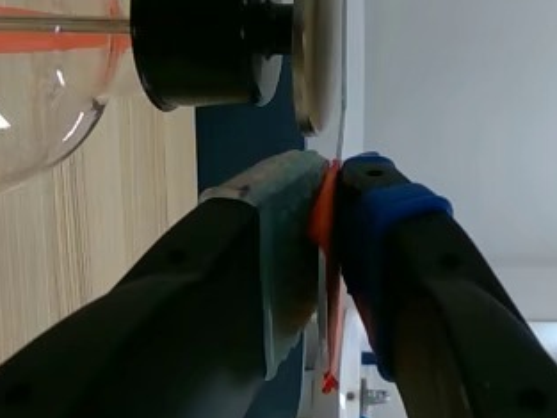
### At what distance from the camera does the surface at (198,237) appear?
~9.7 cm

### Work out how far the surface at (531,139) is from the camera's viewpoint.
~179.3 cm

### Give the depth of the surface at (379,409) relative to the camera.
~255.5 cm

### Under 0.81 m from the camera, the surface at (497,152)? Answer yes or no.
no

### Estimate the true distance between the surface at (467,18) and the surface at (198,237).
~142.6 cm

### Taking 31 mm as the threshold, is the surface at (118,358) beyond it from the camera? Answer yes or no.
yes

